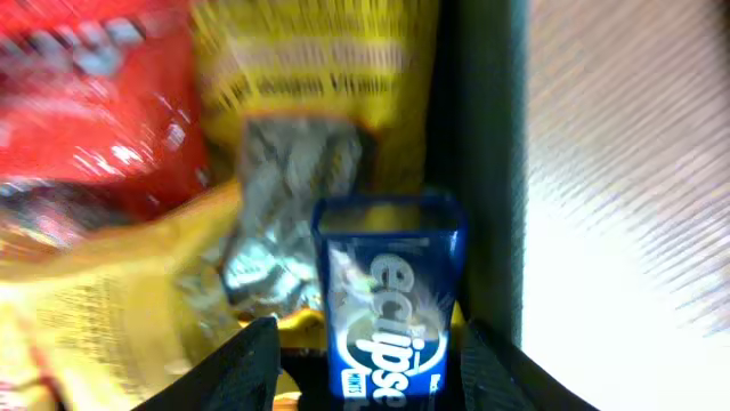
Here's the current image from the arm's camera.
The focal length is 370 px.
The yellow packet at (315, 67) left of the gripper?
Yep
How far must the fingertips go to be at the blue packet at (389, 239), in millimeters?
That's about 30 millimeters.
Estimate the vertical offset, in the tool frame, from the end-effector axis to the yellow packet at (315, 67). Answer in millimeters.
Move 61 millimeters up.
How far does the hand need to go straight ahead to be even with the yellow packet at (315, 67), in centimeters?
Close to 3.9 centimeters.
